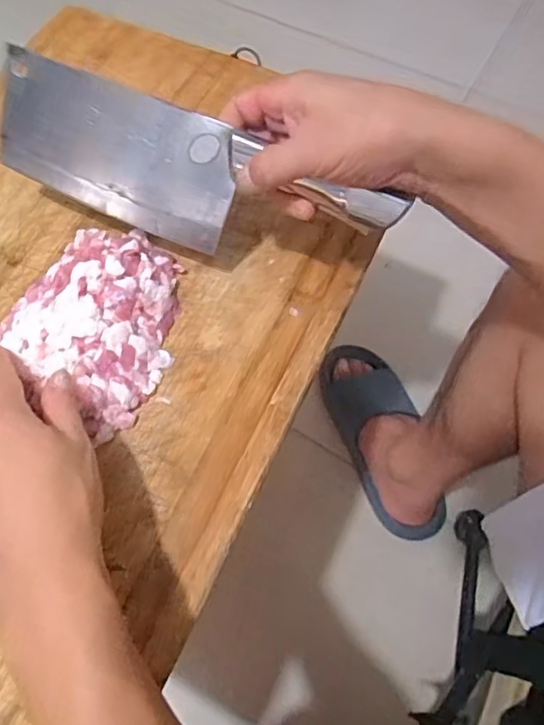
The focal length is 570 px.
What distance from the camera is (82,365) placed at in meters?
0.364

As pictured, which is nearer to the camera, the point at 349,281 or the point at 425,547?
the point at 349,281

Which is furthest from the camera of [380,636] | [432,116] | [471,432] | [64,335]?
[380,636]

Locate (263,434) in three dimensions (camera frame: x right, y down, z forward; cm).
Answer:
(-0.8, 4.6, 38.8)

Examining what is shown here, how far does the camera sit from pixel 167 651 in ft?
1.120

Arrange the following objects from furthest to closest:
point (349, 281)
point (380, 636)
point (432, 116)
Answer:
point (380, 636), point (349, 281), point (432, 116)

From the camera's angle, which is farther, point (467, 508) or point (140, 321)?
point (467, 508)

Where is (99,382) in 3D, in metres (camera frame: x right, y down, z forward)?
(-0.115, 0.012, 0.367)

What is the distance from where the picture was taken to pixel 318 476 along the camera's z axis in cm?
85.3

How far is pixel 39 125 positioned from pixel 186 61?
0.201 meters

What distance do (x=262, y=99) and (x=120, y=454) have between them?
9.61 inches

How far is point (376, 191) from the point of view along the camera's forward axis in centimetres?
34.5

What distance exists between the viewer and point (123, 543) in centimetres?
35.5

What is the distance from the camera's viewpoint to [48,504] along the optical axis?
27.8 centimetres

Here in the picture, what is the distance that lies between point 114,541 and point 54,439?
0.305 feet

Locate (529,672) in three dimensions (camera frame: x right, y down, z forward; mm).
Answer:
(194, 238, 510)

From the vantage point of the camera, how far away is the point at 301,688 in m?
0.754

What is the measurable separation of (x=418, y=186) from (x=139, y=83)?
1.043 ft

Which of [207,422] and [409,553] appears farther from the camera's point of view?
[409,553]

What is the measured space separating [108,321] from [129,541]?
0.471 feet

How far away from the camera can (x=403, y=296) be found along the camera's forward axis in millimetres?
920

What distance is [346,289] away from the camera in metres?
0.437

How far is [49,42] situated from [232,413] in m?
0.437
